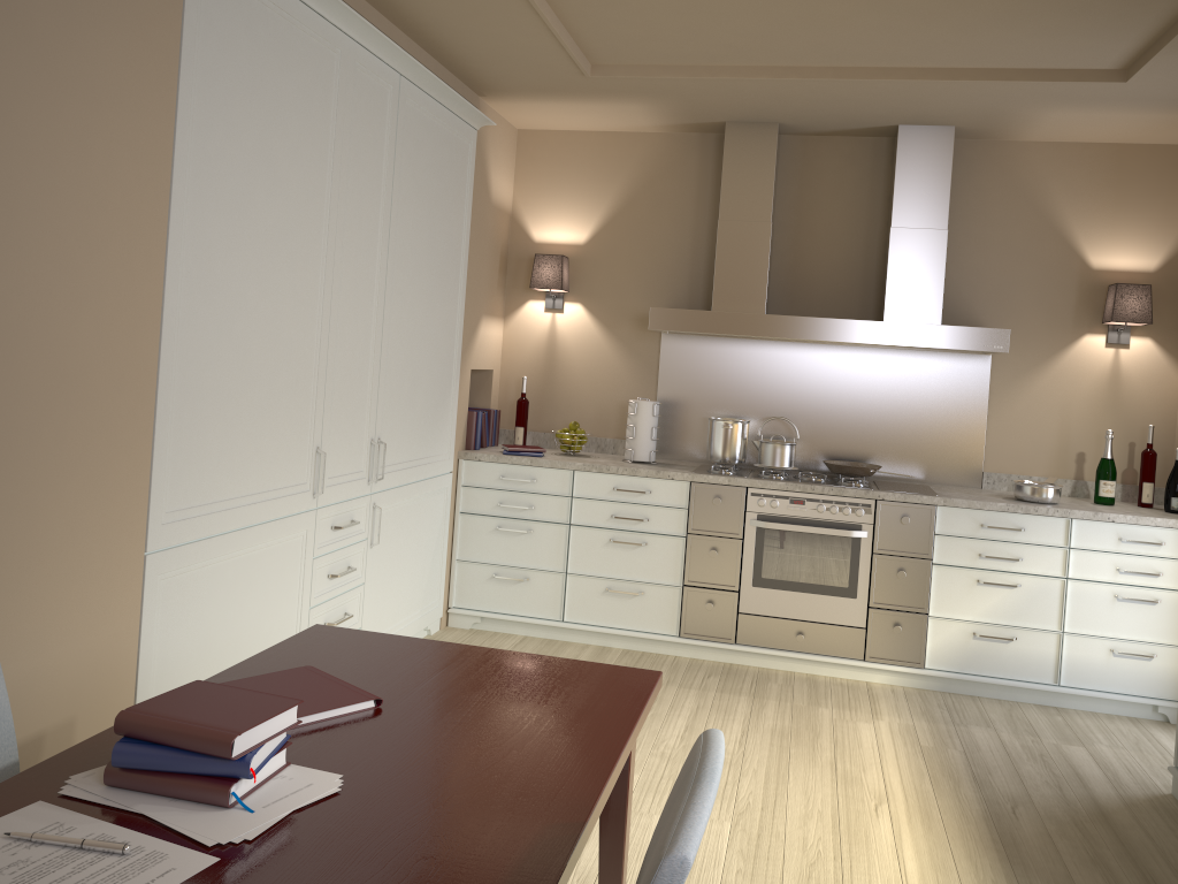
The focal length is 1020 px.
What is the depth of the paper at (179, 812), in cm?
136.0
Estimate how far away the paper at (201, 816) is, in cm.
136.0
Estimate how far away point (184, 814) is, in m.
1.360
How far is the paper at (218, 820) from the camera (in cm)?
136.0
